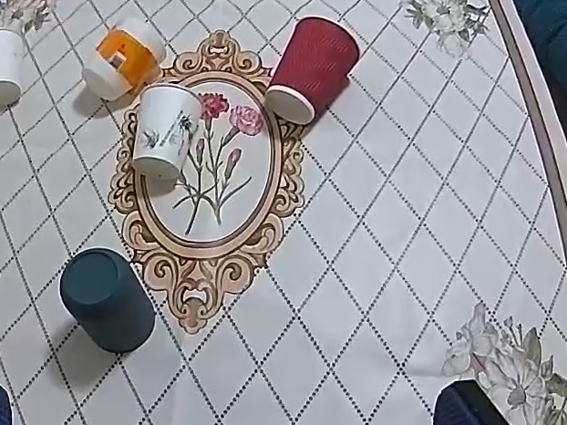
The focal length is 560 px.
Give an estimate of the overall length of the white flowered cup @ x=163, y=132. Report lengths in inches. Number only.
Answer: 4.4
How much jaw opening does the white flowered cup @ x=163, y=132 require (inches)? Number only.
Answer: 2.4
depth of the white flowered cup @ x=163, y=132
Report lengths in inches. Number only.
Answer: 23.2
I'd like to know the width of the dark teal cup @ x=107, y=299. Report lengths in inches. Number only.
Answer: 2.6
Report the depth value at the patterned tablecloth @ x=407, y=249. Report lengths in inches. Number only.
Answer: 22.3
The red ribbed cup @ x=312, y=67 less wide than 5.9 inches? Answer yes or no.
Answer: Yes.
What's the distance between the dark teal cup @ x=107, y=299 and the red ribbed cup @ x=312, y=67 (inches)? Number only.
Answer: 13.7
Depth-wise, the red ribbed cup @ x=312, y=67 or the dark teal cup @ x=107, y=299: which comes first?
Answer: dark teal cup
